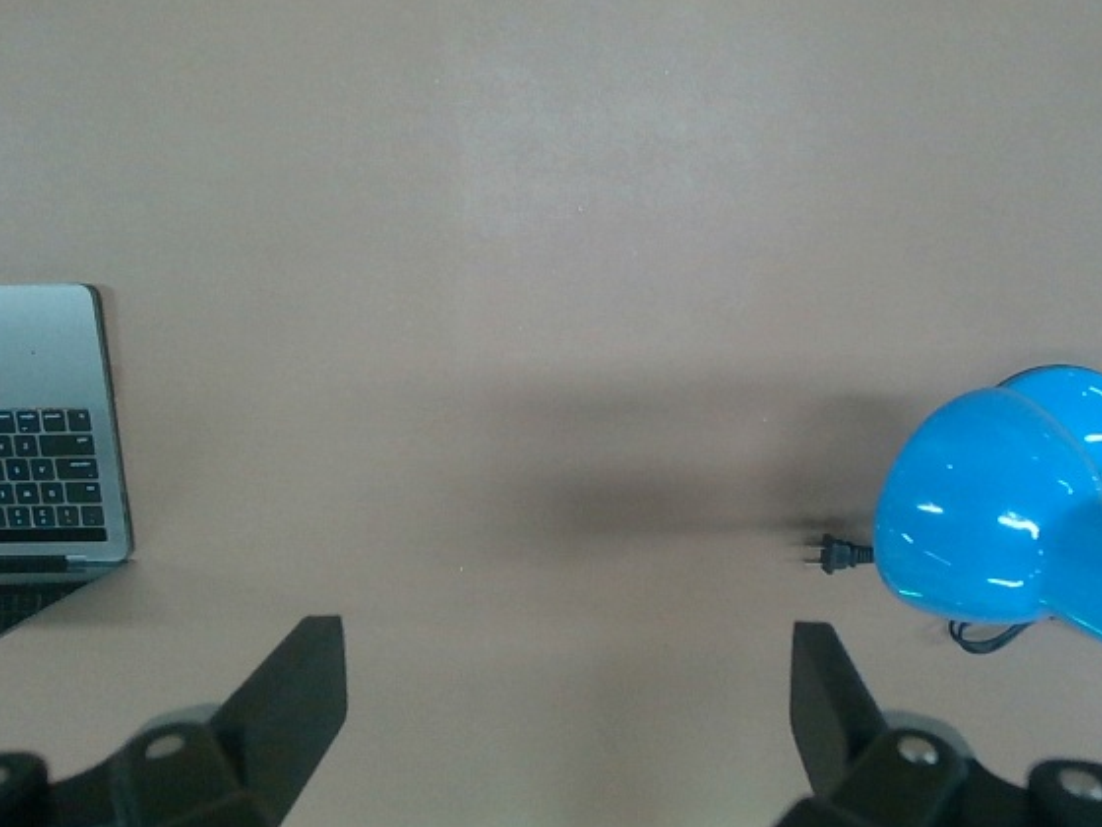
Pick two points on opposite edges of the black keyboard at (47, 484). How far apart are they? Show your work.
Physical size ~ 10.2 cm
Edge pixels: (46, 410), (49, 540)
Apparent size = sqrt((49 - 46)**2 + (540 - 410)**2) = 130 px
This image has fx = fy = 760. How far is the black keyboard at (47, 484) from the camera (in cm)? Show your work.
Distance = focal length * physical size / apparent size = 760 * 10.2 / 130 = 59.6 cm
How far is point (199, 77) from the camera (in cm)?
52.6
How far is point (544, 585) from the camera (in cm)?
58.3
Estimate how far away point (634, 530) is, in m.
0.574
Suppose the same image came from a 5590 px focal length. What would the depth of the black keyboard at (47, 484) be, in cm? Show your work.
Distance = focal length * physical size / apparent size = 5590 * 10.2 / 130 = 438.6 cm
